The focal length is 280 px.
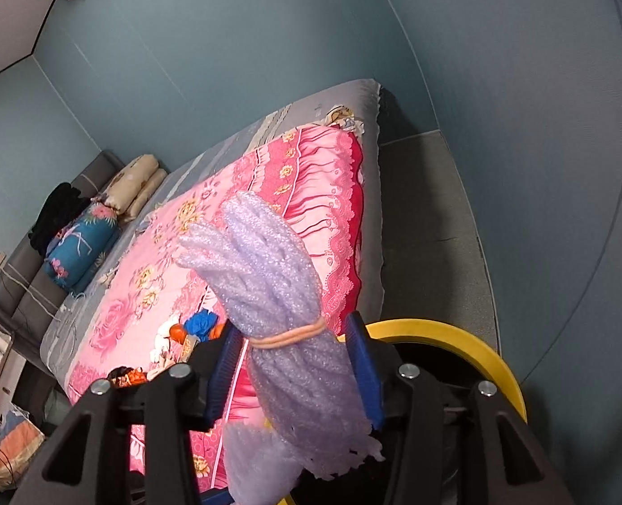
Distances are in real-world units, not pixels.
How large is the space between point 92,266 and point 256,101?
1525mm

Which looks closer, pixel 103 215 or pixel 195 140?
pixel 103 215

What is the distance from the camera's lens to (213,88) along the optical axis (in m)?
1.500

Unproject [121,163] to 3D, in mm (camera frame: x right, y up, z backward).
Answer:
(-1803, 859, -2095)

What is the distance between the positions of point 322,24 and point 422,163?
934 mm

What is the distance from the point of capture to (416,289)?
895 mm

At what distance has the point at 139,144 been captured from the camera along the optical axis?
1936mm

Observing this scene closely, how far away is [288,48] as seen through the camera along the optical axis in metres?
1.248

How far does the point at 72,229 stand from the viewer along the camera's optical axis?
4.211 feet

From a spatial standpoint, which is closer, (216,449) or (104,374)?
(216,449)

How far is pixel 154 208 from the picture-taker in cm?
158.0

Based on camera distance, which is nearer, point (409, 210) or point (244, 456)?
point (244, 456)

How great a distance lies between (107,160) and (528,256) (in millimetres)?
2980

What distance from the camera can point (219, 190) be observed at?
1012 millimetres

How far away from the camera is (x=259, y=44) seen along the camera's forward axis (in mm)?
1240

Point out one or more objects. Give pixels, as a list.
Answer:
- peach band (288,337)

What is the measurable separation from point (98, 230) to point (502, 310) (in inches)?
82.64

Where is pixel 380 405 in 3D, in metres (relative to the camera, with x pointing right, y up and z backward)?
(0.021, -0.046, -0.073)
